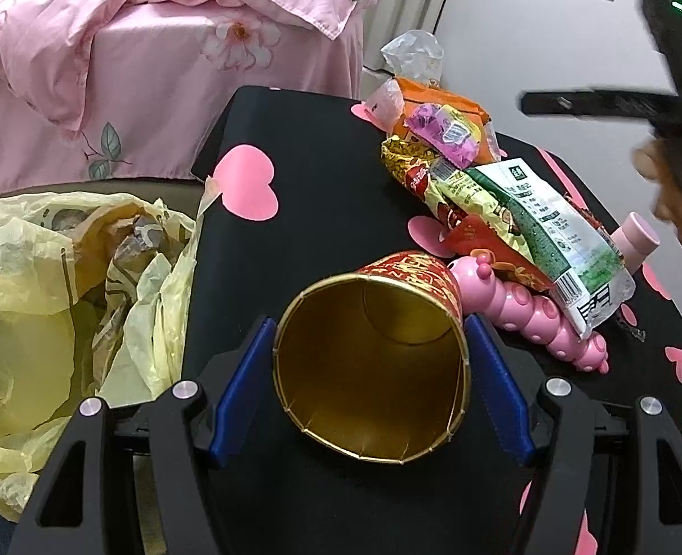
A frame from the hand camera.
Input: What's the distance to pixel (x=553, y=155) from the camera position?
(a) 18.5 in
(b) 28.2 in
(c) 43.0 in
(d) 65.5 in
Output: a
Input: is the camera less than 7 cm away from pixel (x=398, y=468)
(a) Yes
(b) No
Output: b
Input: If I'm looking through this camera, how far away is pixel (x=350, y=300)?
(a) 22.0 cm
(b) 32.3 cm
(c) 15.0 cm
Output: c
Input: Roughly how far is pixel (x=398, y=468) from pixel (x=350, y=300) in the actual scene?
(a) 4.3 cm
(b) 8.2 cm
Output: b
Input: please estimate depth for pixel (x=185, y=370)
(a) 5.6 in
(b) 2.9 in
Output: a
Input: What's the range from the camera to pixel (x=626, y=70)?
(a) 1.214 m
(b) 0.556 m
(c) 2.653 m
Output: b
